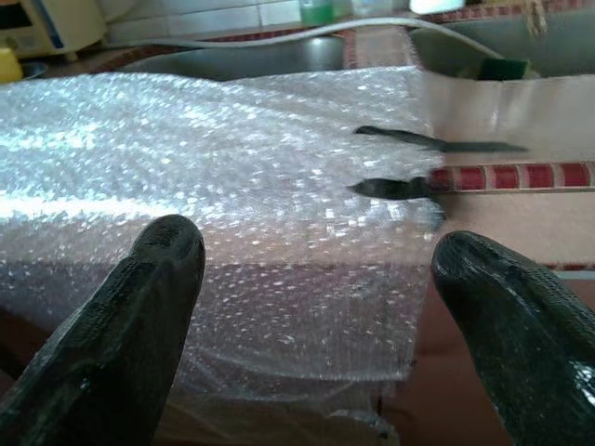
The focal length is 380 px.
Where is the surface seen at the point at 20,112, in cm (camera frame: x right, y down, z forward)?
(-27.1, -10.8, 36.7)

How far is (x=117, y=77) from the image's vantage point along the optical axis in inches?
14.64

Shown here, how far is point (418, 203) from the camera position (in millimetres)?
223

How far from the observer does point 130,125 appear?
0.30 meters

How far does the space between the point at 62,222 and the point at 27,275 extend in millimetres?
129

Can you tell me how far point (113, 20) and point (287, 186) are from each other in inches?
28.36

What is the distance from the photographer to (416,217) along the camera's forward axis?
22.5 centimetres

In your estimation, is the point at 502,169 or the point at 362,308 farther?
the point at 362,308

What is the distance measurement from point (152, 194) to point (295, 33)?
0.49 metres

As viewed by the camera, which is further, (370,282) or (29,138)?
(29,138)

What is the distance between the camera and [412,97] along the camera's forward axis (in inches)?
11.80

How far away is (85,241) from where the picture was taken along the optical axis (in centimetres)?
28.4

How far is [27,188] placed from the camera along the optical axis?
27.9 cm

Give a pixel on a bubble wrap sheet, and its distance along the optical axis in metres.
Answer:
(232, 186), 0.247 metres

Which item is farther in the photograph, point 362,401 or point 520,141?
point 362,401

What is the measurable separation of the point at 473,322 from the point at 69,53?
76.6 cm

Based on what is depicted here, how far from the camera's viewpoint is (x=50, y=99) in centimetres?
37.6

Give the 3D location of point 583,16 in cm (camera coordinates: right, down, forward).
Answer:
(43.7, -31.4, 56.4)
